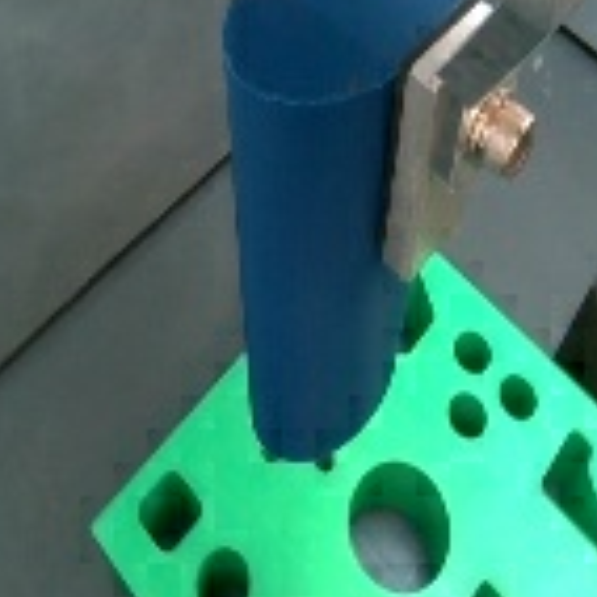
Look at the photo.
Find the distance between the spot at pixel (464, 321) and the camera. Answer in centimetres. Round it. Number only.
39

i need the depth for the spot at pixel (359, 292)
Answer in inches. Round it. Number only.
6

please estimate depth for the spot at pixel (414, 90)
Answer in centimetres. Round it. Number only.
11

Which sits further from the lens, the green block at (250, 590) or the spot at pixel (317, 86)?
green block at (250, 590)

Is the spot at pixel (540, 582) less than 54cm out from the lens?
Yes

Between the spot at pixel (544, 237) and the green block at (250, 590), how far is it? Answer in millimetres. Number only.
301

